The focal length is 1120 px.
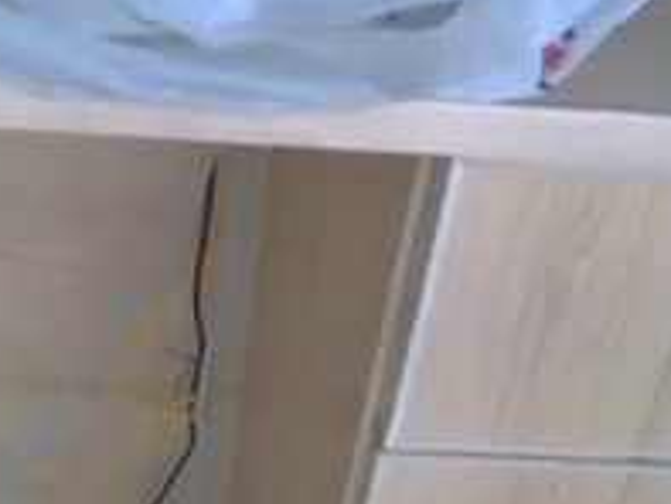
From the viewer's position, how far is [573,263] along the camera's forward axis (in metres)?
0.375

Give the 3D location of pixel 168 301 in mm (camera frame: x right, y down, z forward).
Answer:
(-151, 46, 984)

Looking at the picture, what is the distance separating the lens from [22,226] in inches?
36.76

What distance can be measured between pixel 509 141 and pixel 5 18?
0.477 ft

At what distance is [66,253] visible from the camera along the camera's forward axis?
95.1 centimetres

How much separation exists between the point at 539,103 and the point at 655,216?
6.9cm

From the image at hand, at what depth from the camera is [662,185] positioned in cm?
35.6

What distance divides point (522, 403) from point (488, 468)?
3.7cm

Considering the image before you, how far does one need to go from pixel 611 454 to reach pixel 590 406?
30 mm

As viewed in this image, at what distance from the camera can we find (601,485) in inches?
17.64

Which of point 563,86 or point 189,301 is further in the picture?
point 189,301

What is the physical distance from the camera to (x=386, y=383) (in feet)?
1.365

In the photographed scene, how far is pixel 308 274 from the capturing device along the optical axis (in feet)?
1.999

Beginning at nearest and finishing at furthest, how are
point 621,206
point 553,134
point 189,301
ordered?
point 553,134 < point 621,206 < point 189,301

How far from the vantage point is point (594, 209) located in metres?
0.361

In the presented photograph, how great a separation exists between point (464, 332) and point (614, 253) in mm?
57

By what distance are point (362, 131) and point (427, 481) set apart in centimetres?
17.3

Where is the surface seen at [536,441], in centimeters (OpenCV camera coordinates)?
(7.5, 7.3, 43.0)

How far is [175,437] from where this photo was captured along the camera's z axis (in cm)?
108.8

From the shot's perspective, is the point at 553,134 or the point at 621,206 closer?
the point at 553,134

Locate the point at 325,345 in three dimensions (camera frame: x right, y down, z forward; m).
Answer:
(-0.007, 0.047, 0.544)

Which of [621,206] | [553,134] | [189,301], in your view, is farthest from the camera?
[189,301]
